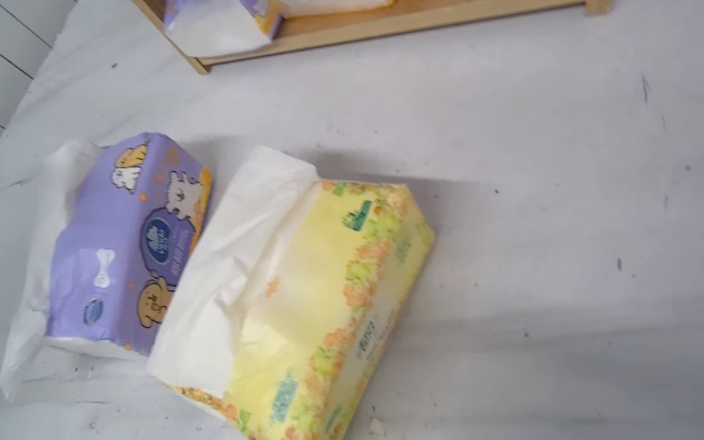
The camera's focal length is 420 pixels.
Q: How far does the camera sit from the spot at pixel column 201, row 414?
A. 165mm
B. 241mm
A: B
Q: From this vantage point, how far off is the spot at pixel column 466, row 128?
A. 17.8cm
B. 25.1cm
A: B
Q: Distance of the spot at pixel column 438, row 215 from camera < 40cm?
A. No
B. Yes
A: B
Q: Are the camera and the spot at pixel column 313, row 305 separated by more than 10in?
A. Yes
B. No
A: B
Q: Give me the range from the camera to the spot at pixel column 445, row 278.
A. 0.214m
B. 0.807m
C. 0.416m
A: A
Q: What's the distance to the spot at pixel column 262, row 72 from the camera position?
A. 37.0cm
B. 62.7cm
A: A
